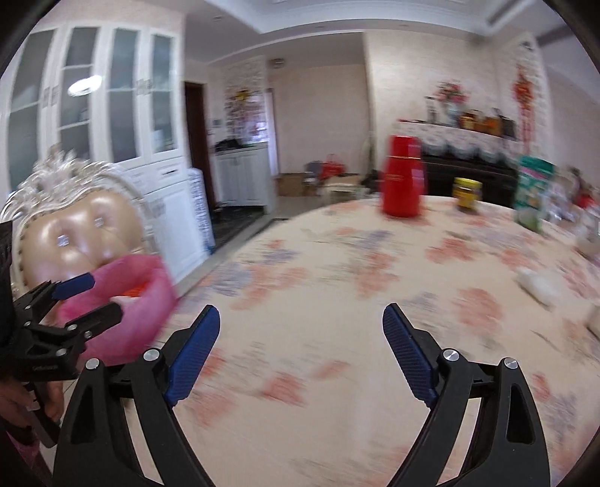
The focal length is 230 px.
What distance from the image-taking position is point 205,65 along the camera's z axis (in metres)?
2.42

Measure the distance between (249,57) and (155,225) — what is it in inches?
132.74

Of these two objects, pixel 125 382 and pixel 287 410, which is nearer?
pixel 125 382

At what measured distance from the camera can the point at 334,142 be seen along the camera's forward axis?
12.276 feet

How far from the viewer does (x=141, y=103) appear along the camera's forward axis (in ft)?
3.63

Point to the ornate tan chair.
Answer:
(79, 228)

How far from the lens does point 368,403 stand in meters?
0.17

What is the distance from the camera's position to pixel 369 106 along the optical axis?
3250mm

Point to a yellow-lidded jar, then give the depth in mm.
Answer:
(467, 194), 616 mm

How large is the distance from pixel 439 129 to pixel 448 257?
2.18 metres

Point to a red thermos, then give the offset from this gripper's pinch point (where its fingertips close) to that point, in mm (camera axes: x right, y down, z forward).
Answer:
(402, 175), offset (278, -236, 448)

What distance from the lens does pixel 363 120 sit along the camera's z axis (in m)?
3.40

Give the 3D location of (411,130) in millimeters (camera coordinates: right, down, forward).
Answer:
(1100, -1182, 1937)

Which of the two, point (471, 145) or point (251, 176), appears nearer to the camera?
point (471, 145)

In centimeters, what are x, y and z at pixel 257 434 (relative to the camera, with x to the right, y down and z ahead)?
(-3.9, 16.3, 15.0)

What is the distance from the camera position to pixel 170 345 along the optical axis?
7.4 centimetres

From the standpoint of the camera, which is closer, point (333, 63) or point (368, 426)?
point (368, 426)

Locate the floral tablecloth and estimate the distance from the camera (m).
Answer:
(337, 285), 0.354 m

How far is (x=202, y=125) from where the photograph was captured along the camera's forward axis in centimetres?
276.4

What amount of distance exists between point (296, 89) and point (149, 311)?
4362 mm

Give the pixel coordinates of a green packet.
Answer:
[532,194]

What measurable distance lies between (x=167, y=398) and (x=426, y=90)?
3008mm
